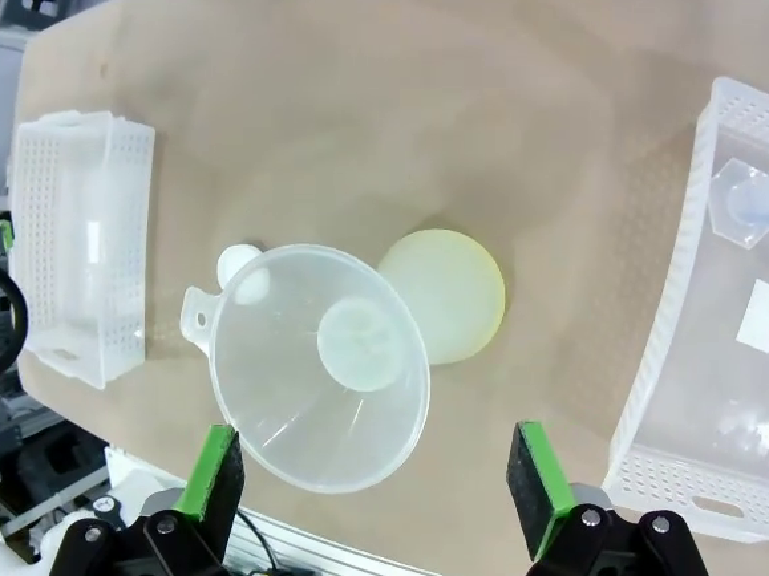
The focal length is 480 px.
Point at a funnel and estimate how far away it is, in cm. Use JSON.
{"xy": [311, 343], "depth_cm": 23.0}
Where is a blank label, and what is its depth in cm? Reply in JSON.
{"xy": [763, 316], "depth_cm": 27.6}
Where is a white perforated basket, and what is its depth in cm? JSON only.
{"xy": [81, 166], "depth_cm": 51.8}
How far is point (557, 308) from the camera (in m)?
0.344
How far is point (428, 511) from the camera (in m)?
0.418
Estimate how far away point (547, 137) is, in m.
0.323
